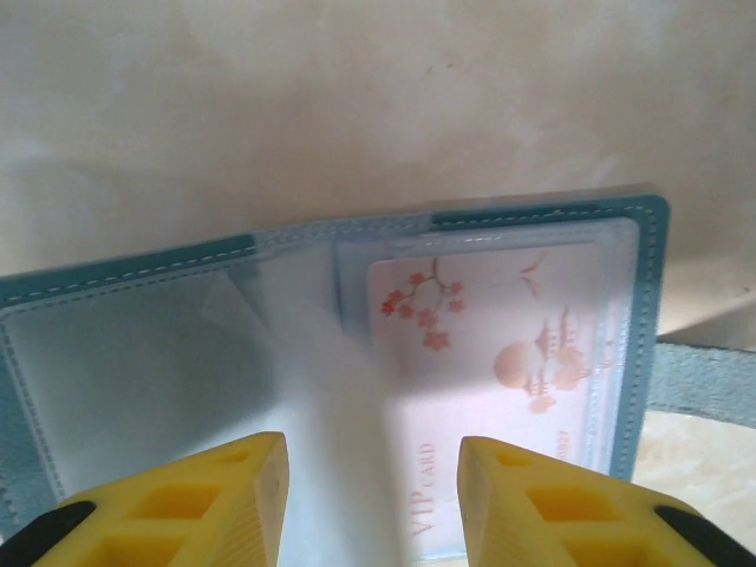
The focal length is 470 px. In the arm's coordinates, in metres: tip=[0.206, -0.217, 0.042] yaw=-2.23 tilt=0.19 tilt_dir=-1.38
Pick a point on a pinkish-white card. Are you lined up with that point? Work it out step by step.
Pinkish-white card: pixel (489, 337)
Going straight down, the gripper lands at: (360, 388)
Gap right in the picture ≈ 0.033 m
Gap up in the picture ≈ 0.013 m
Picture right, in the arm's axes = (cos(yaw), sin(yaw)) = (cos(-2.23), sin(-2.23)) = (-0.612, -0.790)
Picture up, in the arm's axes = (-sin(yaw), cos(yaw)) = (0.790, -0.612)
Move = gap right × picture right + gap up × picture up = 0.033 × (-0.612, -0.790) + 0.013 × (0.790, -0.612) = (-0.010, -0.034) m
Target = tip + move = (0.206, -0.217) + (-0.010, -0.034) = (0.196, -0.251) m
Distance to move = √((-0.010)² + (-0.034)²) = 0.035 m
Lined up (within 0.02 m)? 0.035 ≥ 0.02, so no
